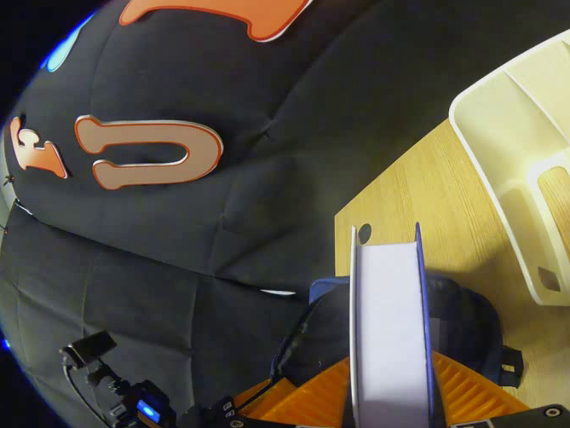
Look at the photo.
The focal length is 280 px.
Give me the range from the camera to the spot at (214, 192).
(A) 275 mm (B) 1032 mm (C) 427 mm (D) 664 mm
Answer: D
Give me the range from the camera to the spot at (562, 316).
(A) 35 mm (B) 373 mm (C) 77 mm (D) 170 mm
Answer: D
Give me the range from the camera to the spot at (294, 237).
(A) 1647 mm (B) 820 mm (C) 408 mm (D) 203 mm
Answer: B
Give me the range from the camera to the spot at (199, 295).
(A) 831 mm (B) 417 mm
Answer: A
Give me the range from the camera to the spot at (303, 361).
(A) 239 mm (B) 1266 mm (C) 416 mm (D) 726 mm
Answer: A
Give me the range from the camera to the spot at (412, 394).
(A) 25 mm (B) 81 mm (C) 45 mm
Answer: B
Please determine how far apart the spot at (152, 220) and the spot at (214, 192) are.
(A) 219 mm (B) 340 mm (C) 528 mm (D) 820 mm
Answer: A
The spot at (152, 220) is how far from the camera?
(A) 708 mm (B) 351 mm
Answer: A
